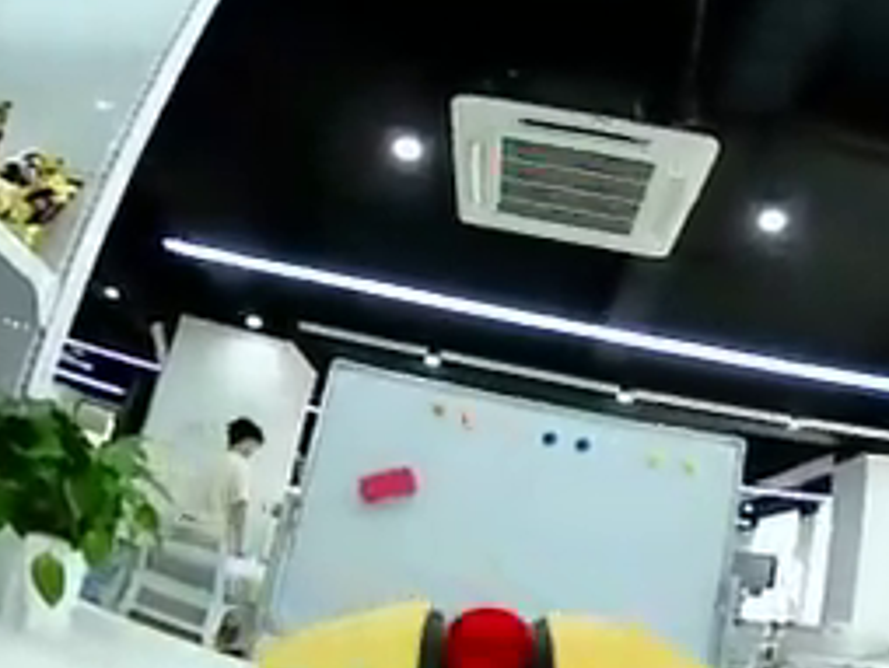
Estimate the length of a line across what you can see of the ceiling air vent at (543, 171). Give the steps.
True span ≈ 94.1 cm
Edge pixels: (454, 156), (695, 199)
Span in the image = √((695 − 454)² + (199 − 156)²) = 245 px
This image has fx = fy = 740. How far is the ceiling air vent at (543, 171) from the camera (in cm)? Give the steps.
Distance = focal length × true span ÷ span in the image = 740 × 94.1 ÷ 245 = 284.2 cm
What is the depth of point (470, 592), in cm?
132.4
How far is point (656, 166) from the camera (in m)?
2.621
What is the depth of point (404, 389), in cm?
148.7
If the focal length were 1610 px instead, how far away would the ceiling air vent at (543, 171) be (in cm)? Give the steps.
Distance = focal length × true span ÷ span in the image = 1610 × 94.1 ÷ 245 = 618.4 cm
